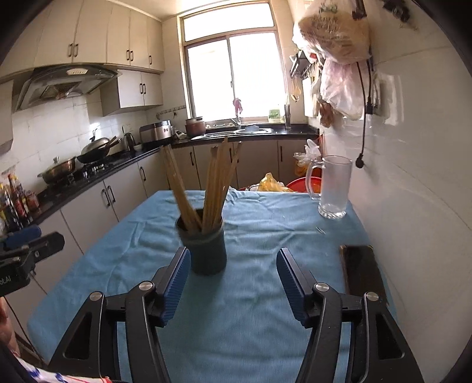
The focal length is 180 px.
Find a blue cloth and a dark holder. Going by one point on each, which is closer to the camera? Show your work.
Blue cloth: at (233, 329), depth ≈ 21.5 cm
Dark holder: at (207, 247), depth ≈ 28.0 cm
Compare the depths: 21.5 < 28.0
Closer: blue cloth
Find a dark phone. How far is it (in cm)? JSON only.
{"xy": [362, 277], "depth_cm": 24.0}
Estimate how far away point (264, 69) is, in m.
1.573
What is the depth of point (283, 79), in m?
1.496
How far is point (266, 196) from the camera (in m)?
0.571
